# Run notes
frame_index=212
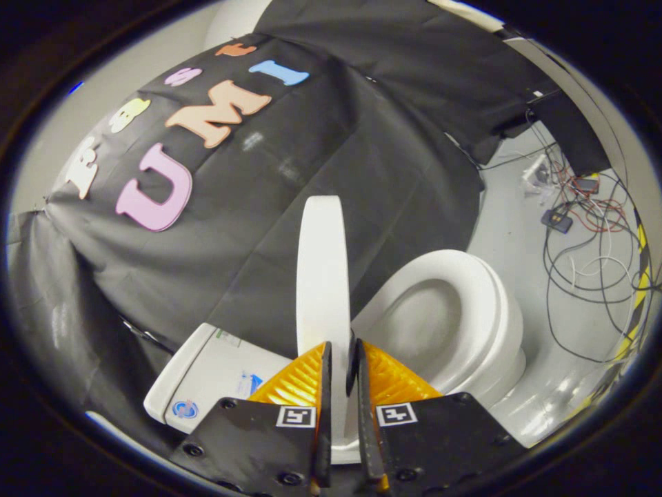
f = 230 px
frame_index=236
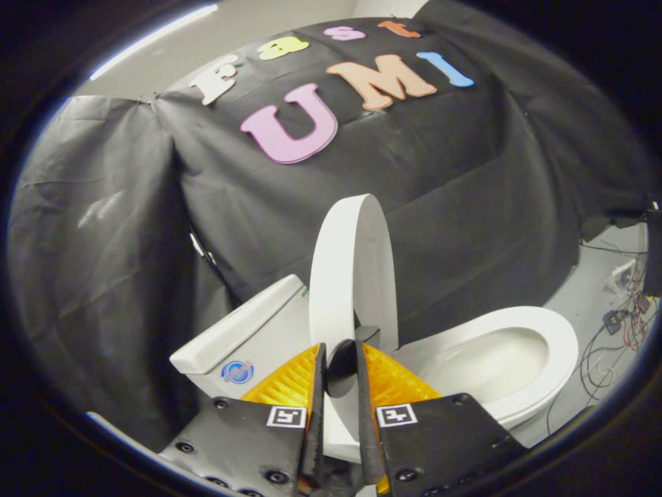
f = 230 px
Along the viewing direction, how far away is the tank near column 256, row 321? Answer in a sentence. It's roughly 31.5 centimeters from the lens.
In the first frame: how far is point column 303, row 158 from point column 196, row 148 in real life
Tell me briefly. approx 36.8 centimeters
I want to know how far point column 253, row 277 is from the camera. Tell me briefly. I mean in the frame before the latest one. Roughly 63.9 centimeters from the viewpoint.
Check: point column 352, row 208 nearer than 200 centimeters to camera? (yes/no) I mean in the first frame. Yes
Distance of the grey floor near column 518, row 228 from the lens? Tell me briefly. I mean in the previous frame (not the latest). 55.9 centimeters or so.
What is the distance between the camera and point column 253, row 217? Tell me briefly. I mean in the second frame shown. Roughly 67.0 centimeters from the viewpoint.
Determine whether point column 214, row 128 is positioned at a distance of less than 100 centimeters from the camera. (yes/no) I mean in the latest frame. Yes
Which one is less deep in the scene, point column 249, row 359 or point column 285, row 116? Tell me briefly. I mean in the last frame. Looks like point column 249, row 359.
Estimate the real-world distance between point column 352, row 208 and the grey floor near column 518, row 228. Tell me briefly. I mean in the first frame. About 57.7 centimeters apart.
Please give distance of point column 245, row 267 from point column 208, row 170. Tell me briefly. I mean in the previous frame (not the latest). Approximately 37.3 centimeters.
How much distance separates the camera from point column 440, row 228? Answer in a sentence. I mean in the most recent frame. I'd say 62.6 centimeters.
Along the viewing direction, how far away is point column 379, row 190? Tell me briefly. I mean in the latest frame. 63.0 centimeters from the camera.
